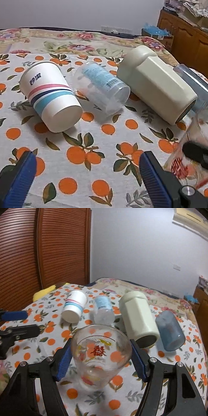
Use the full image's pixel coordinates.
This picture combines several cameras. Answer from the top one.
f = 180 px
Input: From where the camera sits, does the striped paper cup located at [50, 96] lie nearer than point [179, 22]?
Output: yes
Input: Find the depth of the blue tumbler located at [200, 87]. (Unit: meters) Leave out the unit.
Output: 0.327
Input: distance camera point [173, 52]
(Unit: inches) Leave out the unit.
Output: 78.5
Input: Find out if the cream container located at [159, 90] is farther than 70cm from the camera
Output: no
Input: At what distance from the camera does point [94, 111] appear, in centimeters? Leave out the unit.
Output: 29.3
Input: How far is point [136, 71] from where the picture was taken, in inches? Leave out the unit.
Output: 11.8
